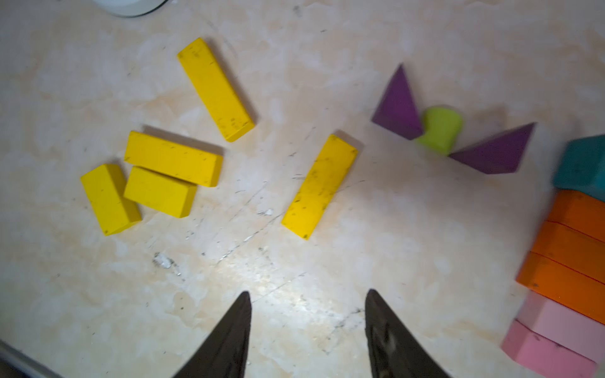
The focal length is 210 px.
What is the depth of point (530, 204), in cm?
19.7
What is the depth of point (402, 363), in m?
0.065
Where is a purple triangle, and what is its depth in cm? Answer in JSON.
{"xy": [395, 116], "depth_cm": 17.8}
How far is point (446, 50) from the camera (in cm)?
20.5
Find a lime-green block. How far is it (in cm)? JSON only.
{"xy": [442, 121], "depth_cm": 18.6}
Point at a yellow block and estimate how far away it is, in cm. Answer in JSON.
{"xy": [335, 160], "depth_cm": 19.5}
